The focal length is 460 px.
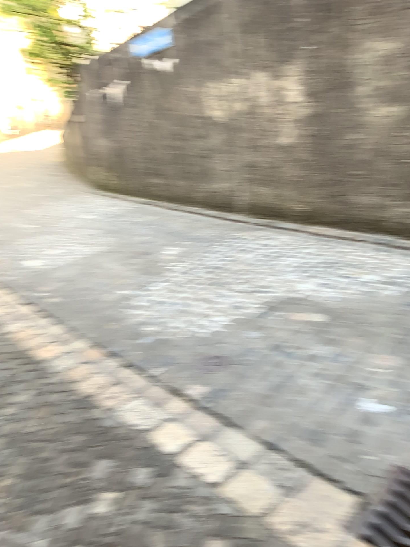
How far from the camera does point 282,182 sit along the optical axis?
4.78 meters

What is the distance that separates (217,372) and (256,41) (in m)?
3.67

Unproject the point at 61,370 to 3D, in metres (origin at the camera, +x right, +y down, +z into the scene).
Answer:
(-0.83, 0.55, 2.63)

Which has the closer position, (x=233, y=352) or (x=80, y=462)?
(x=80, y=462)

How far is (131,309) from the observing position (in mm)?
3332

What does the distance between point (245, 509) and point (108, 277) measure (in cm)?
279

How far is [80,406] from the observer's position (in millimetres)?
2250

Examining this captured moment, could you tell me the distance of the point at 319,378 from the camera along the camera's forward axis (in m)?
2.23

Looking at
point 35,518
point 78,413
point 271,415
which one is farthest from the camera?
point 78,413

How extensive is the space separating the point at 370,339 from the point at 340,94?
247 cm

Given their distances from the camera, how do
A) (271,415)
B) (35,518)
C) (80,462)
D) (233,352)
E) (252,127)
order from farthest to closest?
(252,127), (233,352), (271,415), (80,462), (35,518)

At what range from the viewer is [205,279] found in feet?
12.0

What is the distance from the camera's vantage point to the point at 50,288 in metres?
3.99

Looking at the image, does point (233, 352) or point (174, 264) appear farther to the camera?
point (174, 264)

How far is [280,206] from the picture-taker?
489 centimetres

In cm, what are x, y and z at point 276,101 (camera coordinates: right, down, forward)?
(71, -173, 459)

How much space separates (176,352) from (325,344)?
2.75ft

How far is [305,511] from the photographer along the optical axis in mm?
1515

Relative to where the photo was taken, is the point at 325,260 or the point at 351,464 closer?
the point at 351,464

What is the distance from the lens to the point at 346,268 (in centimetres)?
346

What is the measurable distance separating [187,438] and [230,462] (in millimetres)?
237

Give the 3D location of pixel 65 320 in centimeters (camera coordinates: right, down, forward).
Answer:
(-101, 34, 331)

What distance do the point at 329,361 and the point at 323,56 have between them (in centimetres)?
296
